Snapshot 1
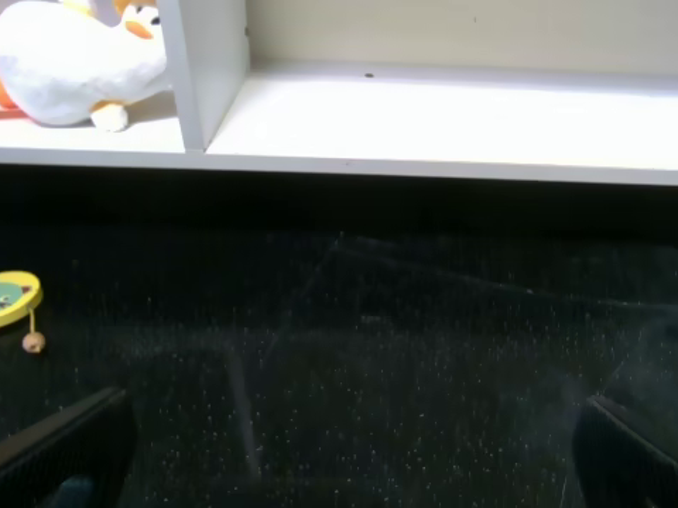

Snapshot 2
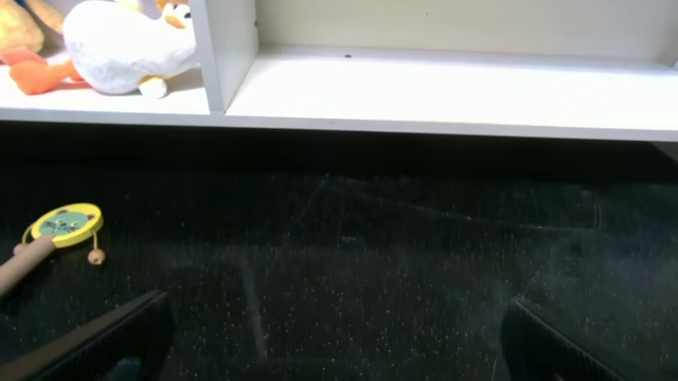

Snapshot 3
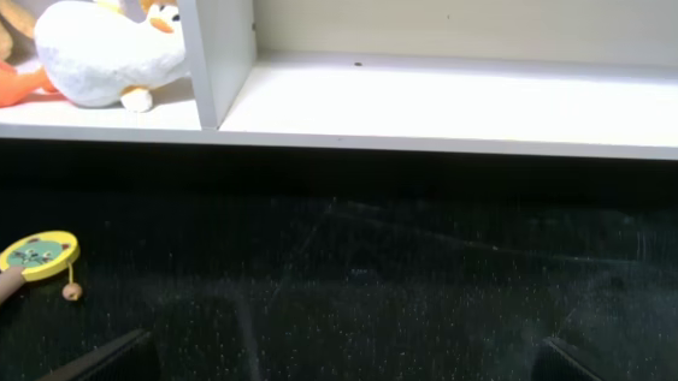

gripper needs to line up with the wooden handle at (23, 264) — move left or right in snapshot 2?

left

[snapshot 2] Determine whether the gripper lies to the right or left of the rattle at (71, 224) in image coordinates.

right

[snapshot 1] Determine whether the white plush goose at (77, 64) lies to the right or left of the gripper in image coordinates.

left

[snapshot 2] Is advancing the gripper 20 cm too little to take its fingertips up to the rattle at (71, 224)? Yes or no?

No.

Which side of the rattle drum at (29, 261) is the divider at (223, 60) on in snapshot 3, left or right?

right

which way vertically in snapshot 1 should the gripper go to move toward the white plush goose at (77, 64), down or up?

up

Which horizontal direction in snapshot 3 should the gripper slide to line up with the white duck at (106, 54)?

left

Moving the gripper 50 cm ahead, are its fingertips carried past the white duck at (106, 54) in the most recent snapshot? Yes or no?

Yes.

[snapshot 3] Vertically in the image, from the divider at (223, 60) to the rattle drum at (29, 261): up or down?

down

